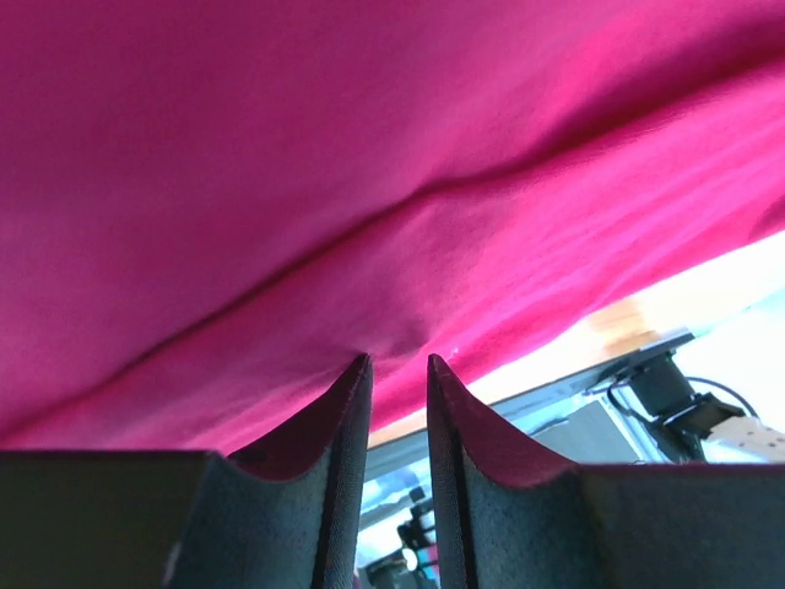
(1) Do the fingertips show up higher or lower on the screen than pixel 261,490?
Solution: The fingertips are higher in the photo.
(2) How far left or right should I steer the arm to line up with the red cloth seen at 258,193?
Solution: 0.023 m left, approximately.
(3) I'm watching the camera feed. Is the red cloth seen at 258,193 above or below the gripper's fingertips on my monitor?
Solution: In the photo, the red cloth seen at 258,193 is above the gripper's fingertips.
